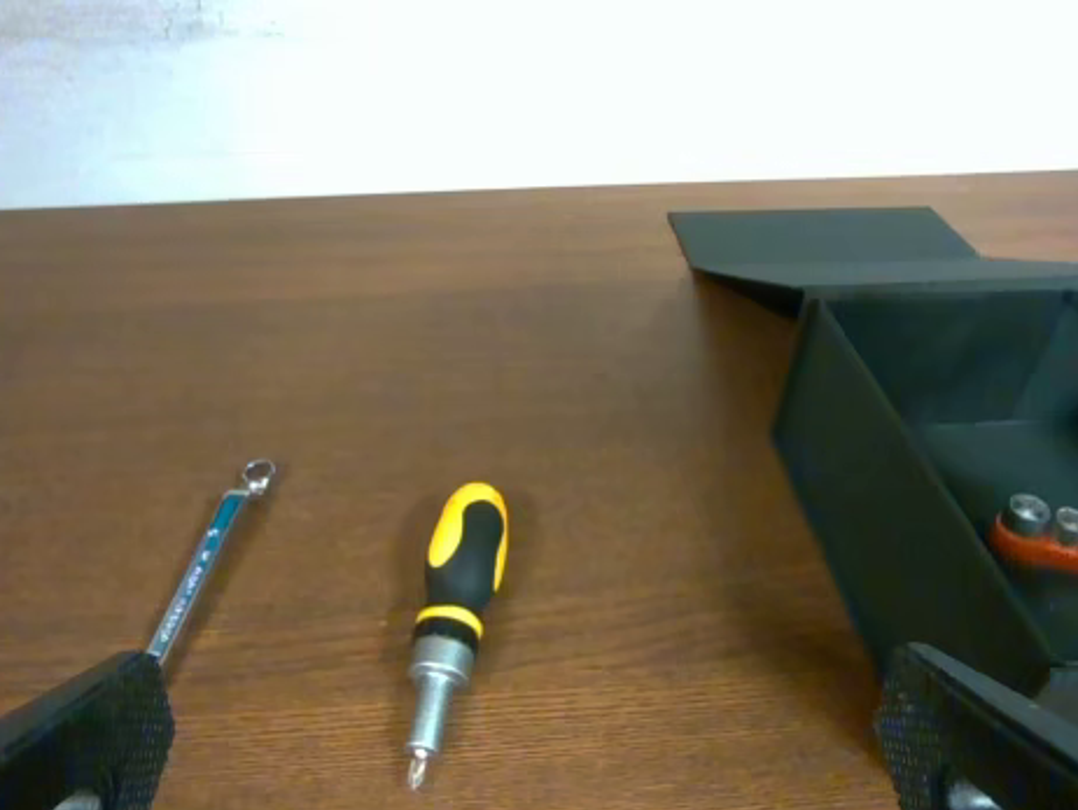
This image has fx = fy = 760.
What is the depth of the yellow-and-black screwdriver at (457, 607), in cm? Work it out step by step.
Actual span ≈ 10.4 cm
Edges: (432, 755), (479, 484)
Span in the image = √((479 - 432)² + (755 - 484)²) = 275 px
Distance = focal length × actual span / span in the image = 760 × 10.4 / 275 = 28.7 cm
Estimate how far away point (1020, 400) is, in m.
0.36
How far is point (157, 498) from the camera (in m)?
0.34
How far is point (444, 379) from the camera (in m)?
0.41
